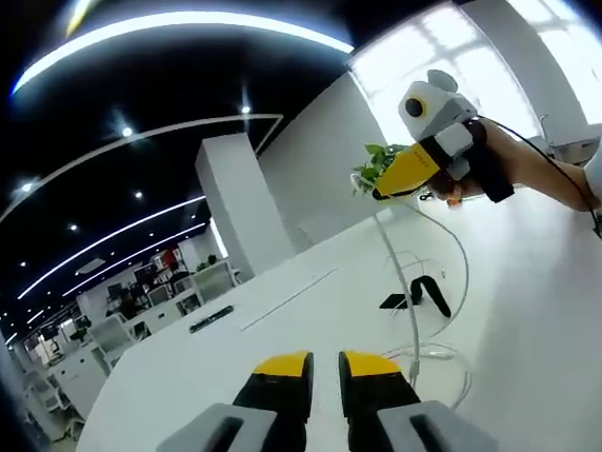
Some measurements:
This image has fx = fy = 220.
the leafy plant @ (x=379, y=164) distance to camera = 0.89 m
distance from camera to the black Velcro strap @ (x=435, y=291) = 0.19 m
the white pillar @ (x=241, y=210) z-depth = 2.74 m
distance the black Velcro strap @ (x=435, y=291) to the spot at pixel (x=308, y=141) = 3.15 m
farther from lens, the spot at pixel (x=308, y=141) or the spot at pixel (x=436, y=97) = the spot at pixel (x=308, y=141)
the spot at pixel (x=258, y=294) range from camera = 0.65 m
